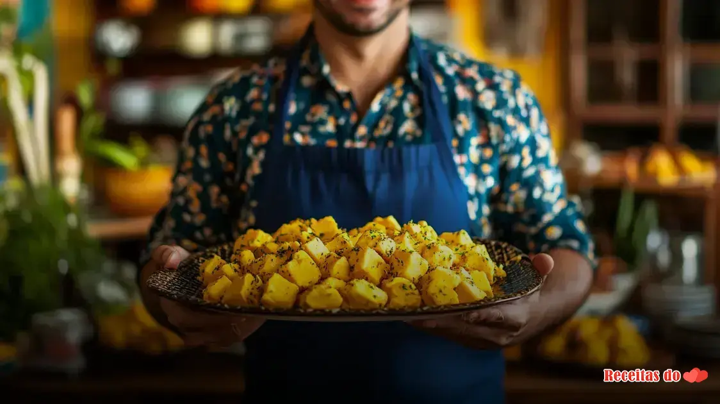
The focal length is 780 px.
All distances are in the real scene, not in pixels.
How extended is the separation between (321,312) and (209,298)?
0.17 meters

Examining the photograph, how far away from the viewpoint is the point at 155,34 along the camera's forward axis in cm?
557

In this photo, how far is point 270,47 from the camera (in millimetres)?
5387

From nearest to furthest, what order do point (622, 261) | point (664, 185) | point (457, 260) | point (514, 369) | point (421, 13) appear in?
point (457, 260), point (514, 369), point (622, 261), point (664, 185), point (421, 13)

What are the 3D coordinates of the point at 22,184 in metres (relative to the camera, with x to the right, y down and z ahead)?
(-1.09, -0.06, 2.50)

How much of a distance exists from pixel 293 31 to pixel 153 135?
1383 mm

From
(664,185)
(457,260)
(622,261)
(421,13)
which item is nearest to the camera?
(457,260)

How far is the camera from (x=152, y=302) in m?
1.38

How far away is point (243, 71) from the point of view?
153 centimetres

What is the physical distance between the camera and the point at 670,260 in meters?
2.27

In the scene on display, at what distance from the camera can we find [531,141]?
140cm

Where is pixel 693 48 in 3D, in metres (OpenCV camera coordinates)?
(2.33, -1.07, 5.43)

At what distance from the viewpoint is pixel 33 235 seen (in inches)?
85.3

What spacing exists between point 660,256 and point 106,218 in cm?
208

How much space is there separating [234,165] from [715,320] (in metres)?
1.30

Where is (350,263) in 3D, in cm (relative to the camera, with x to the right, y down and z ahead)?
(-1, 8, 104)

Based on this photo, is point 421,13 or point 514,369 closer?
point 514,369

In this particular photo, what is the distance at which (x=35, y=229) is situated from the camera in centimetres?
218

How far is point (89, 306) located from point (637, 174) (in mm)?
3188

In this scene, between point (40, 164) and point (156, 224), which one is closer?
point (156, 224)

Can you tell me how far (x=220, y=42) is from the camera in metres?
5.49

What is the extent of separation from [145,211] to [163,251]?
6.36ft
